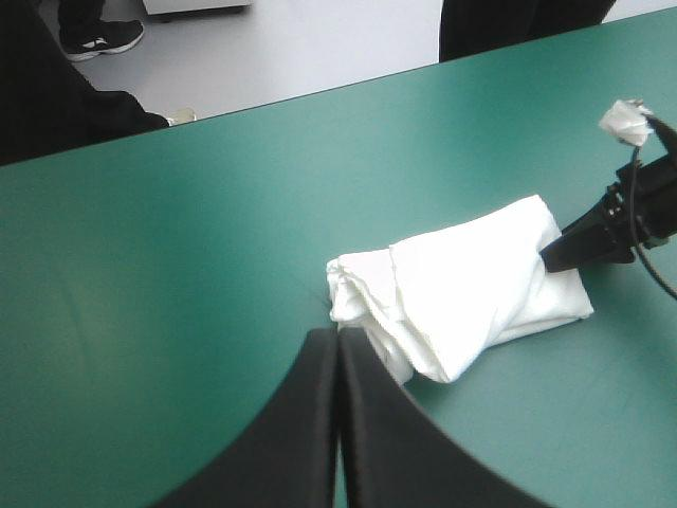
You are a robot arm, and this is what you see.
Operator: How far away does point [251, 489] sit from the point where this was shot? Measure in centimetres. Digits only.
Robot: 6
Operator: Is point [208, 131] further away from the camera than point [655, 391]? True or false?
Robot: true
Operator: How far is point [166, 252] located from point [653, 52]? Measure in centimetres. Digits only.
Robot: 63
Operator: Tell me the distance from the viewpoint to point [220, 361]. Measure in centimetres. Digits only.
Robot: 49
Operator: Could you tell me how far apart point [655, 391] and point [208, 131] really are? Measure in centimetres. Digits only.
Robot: 53
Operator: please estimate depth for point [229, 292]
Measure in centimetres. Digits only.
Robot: 52
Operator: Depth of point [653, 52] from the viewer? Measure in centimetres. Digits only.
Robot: 66
